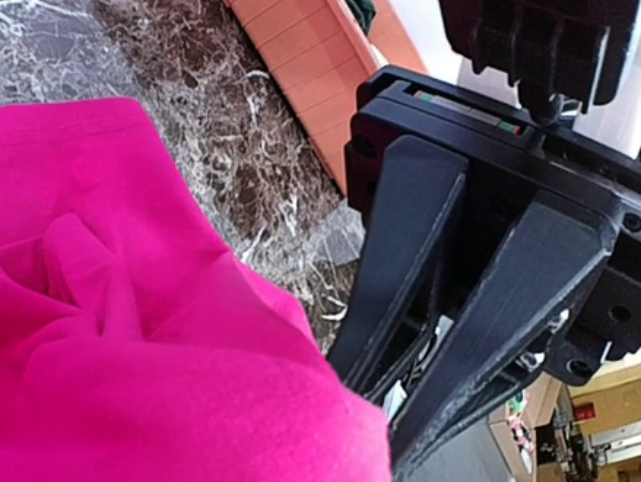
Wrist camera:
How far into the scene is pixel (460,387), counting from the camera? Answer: 91 mm
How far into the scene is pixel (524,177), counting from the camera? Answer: 106 mm
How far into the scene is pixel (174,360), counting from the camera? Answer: 79 mm
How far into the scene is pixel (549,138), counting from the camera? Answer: 117 mm
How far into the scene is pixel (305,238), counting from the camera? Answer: 419 mm
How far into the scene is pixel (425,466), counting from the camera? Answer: 465 mm
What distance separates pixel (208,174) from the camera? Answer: 332 mm
